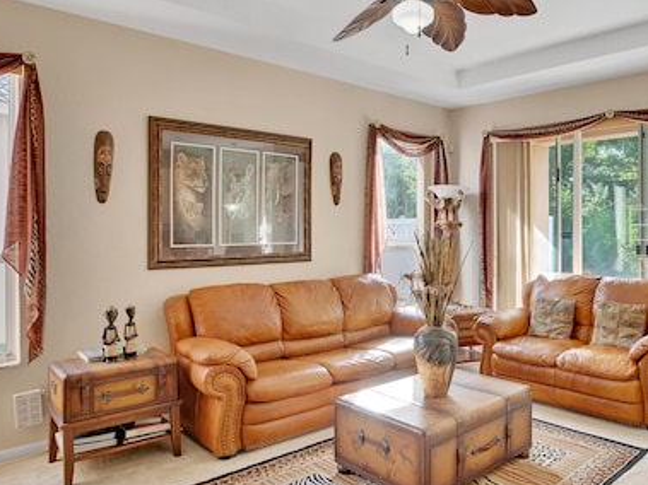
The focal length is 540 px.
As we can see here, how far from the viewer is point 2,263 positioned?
370 cm

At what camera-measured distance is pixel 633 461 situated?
2.99 m

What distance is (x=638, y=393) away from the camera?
3.42m

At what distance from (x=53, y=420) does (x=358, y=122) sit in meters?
3.40

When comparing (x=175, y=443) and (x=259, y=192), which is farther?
(x=259, y=192)

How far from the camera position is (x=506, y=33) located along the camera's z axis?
13.6 ft

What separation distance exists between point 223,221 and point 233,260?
12.8 inches

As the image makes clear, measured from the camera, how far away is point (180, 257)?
425cm

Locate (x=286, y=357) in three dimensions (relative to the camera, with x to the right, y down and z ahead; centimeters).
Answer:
(-26, 88, 428)

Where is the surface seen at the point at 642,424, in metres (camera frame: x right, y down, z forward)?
(2.18, 1.26, 3.45)

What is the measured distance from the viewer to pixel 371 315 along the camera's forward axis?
189 inches

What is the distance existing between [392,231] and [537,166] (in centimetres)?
168

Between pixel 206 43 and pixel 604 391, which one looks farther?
pixel 206 43

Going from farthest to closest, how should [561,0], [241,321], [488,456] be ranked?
[241,321] > [561,0] > [488,456]

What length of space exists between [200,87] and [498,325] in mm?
3067

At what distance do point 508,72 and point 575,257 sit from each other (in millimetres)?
1912

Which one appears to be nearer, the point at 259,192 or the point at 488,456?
the point at 488,456

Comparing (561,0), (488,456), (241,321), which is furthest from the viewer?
(241,321)

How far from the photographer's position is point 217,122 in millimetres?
4389

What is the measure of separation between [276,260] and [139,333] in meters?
1.19

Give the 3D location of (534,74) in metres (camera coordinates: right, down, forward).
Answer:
(1.90, -1.52, 4.59)

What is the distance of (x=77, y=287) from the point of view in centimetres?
386

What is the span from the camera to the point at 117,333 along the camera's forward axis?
3735 millimetres
